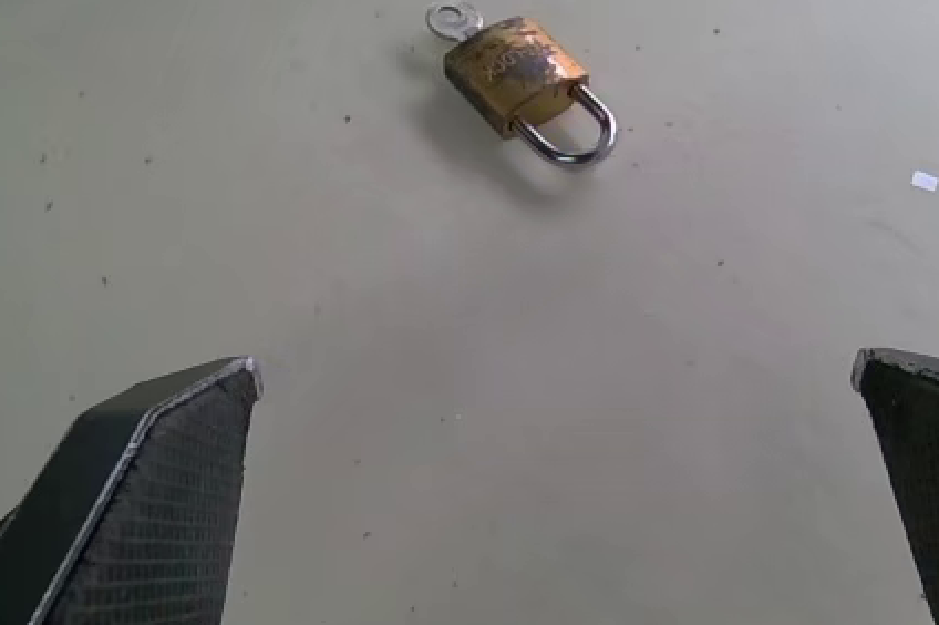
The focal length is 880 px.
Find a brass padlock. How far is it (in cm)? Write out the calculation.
Location: (510, 69)
Opposite edges: (482, 117), (557, 42)
Size in the image = √((557 - 482)² + (117 - 42)²) = 106 px
Physical size ≈ 2.5 cm
Distance from the camera = focal length · physical size / size in the image = 880 · 2.5 / 106 = 20.8 cm
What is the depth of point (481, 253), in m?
0.186
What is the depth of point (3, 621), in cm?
5.7
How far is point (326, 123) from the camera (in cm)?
20.0
